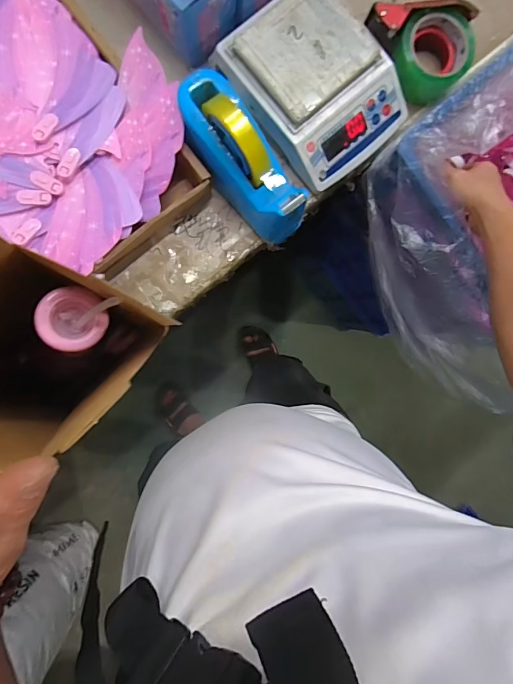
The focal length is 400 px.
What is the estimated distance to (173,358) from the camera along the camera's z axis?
1258 millimetres

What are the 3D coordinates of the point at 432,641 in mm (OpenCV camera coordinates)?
(72, 121, 167)

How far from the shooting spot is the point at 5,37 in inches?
18.05

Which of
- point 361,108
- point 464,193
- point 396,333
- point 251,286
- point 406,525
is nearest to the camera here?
point 406,525

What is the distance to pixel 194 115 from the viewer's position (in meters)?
0.449

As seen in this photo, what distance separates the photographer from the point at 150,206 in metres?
0.488

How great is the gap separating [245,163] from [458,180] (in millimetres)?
256

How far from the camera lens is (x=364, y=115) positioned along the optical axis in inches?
20.37

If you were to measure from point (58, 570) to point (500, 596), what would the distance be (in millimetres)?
1243

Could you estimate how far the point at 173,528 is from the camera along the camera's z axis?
0.307 meters

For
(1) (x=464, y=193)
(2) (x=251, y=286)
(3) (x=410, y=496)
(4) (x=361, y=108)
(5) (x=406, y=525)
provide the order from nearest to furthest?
1. (5) (x=406, y=525)
2. (3) (x=410, y=496)
3. (1) (x=464, y=193)
4. (4) (x=361, y=108)
5. (2) (x=251, y=286)

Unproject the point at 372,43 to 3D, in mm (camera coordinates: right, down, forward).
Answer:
(145, -374, 476)

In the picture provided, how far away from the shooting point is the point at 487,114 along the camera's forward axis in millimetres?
472

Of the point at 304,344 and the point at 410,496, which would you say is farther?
the point at 304,344

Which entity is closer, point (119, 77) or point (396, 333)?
point (119, 77)

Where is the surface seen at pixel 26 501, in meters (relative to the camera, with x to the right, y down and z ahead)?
(-0.096, 0.066, 0.175)

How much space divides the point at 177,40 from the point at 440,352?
1.766ft

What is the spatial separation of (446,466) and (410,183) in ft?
3.466

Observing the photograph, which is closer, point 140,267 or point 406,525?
point 406,525

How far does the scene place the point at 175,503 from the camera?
1.059 ft

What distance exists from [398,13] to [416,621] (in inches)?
25.17

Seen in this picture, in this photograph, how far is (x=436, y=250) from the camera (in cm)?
47.8

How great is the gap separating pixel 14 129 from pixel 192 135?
202mm
